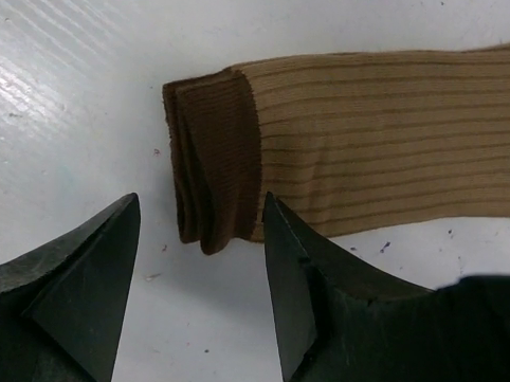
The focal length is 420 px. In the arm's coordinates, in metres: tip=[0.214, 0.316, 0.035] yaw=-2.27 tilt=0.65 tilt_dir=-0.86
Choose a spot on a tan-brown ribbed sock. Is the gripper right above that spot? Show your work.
Tan-brown ribbed sock: at (367, 141)
Spot straight below the gripper: (196, 189)
Offset right in the image ≈ 0.073 m
Offset up in the image ≈ 0.018 m
Image right, in the arm's axes = (cos(yaw), sin(yaw)) = (cos(-2.27), sin(-2.27)) = (-0.644, -0.765)
Image up, in the arm's axes = (-sin(yaw), cos(yaw)) = (0.765, -0.644)
Move = offset right × image right + offset up × image up = 0.073 × (-0.644, -0.765) + 0.018 × (0.765, -0.644) = (-0.033, -0.067) m
Target = tip + move = (0.214, 0.316) + (-0.033, -0.067) = (0.181, 0.249) m
Length of the move = √((-0.033)² + (-0.067)²) = 0.075 m
Lined up (within 0.02 m)? 0.075 ≥ 0.02, so no
